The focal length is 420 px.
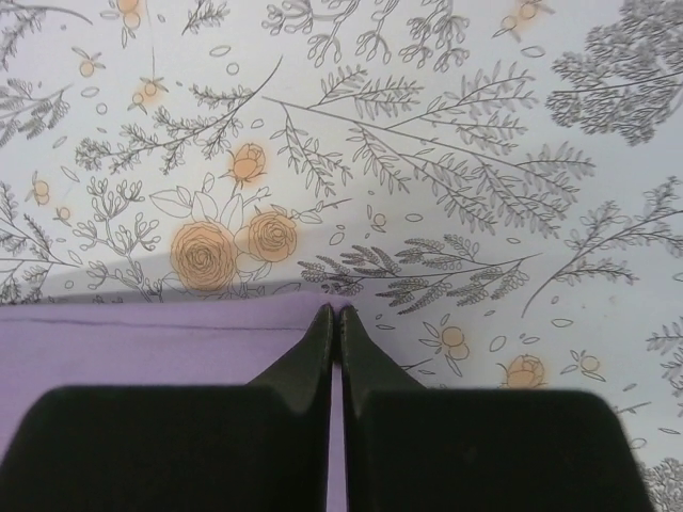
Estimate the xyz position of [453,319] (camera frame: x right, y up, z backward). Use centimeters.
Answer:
(5.4, -2.9, -20.5)

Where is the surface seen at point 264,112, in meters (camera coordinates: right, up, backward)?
(-0.039, 0.075, -0.211)

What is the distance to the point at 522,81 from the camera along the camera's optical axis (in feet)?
0.613

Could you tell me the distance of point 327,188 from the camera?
0.209 metres

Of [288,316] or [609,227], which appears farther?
[288,316]

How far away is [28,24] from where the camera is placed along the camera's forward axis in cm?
23.0

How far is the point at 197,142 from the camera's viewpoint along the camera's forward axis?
21.9 centimetres

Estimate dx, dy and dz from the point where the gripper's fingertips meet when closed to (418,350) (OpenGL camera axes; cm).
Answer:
(4.0, -2.6, -6.1)

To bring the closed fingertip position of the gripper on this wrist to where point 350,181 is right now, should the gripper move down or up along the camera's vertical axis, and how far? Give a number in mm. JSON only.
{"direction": "up", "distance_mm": 58}

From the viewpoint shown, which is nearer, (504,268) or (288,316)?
(504,268)

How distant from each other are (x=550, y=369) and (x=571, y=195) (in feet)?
0.270

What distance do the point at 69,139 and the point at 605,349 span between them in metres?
0.300

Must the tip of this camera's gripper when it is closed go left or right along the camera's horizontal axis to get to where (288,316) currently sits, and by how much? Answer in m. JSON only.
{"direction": "left", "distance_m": 0.026}

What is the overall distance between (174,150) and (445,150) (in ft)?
0.461

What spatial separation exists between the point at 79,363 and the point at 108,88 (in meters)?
0.158

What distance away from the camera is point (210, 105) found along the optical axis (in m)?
0.216

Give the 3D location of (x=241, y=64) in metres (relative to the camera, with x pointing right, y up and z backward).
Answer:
(-0.050, 0.099, -0.210)

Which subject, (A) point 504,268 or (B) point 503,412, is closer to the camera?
(B) point 503,412

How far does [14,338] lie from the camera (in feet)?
0.827

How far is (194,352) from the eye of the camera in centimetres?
23.1

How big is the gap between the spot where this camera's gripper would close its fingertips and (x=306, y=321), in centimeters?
7.2

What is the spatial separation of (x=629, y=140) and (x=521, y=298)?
8.3 centimetres

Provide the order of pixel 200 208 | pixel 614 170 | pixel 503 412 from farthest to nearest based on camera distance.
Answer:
1. pixel 200 208
2. pixel 614 170
3. pixel 503 412

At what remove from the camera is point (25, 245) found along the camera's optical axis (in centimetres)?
24.7

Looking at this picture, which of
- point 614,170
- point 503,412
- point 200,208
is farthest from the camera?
point 200,208

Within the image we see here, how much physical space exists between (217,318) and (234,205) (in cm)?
6.2

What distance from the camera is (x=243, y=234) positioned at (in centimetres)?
22.0
